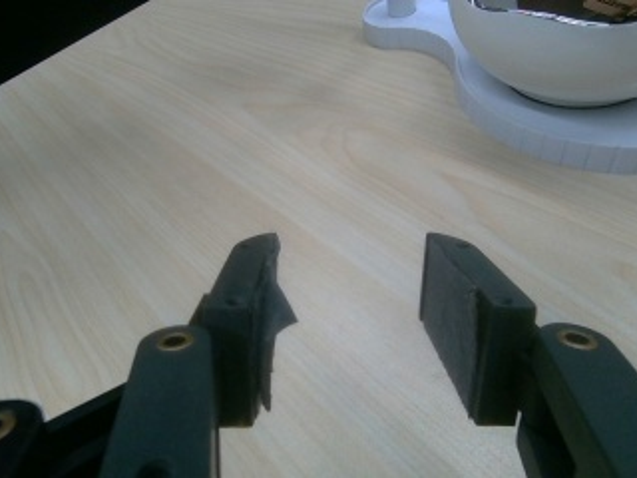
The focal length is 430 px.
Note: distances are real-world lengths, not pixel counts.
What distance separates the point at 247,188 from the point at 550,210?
0.157 metres

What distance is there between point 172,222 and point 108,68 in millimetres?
235

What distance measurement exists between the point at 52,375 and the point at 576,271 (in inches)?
9.30

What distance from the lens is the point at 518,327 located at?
7.1 cm

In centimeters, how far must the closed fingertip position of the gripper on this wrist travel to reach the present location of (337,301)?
8.2

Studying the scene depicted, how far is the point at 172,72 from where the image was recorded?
362mm

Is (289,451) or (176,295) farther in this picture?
(176,295)

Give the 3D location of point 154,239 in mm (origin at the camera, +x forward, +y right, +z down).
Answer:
(242, -92, 1)

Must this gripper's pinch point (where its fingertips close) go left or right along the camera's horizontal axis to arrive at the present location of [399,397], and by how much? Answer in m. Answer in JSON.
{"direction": "right", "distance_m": 0.023}

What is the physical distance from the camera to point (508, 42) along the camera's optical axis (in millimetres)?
186

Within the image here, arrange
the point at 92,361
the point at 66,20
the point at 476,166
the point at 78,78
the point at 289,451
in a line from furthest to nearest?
the point at 66,20 > the point at 78,78 > the point at 476,166 > the point at 92,361 > the point at 289,451

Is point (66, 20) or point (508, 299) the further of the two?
point (66, 20)

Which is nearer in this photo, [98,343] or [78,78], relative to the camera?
[98,343]

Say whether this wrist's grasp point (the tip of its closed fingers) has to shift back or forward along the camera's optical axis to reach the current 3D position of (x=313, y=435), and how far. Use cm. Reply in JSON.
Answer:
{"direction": "forward", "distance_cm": 4.7}

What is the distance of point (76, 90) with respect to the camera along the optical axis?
0.382 meters

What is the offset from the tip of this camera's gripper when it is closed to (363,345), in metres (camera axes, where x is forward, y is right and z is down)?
(0.064, 0.011, 0.037)

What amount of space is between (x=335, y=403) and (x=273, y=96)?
0.219 meters

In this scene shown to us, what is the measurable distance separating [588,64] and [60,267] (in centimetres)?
27.8

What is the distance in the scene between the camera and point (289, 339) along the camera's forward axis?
18.5cm

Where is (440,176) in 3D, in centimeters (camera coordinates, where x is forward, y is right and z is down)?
(22.5, 6.3, -3.2)

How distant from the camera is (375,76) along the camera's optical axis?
29.4 centimetres

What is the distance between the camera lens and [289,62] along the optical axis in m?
0.330

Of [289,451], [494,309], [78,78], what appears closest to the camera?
[494,309]

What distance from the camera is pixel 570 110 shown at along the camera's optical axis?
0.705ft

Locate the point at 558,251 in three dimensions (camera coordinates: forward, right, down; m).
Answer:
(0.184, 0.102, 0.005)

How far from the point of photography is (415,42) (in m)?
0.300

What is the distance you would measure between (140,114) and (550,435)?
1.118 ft
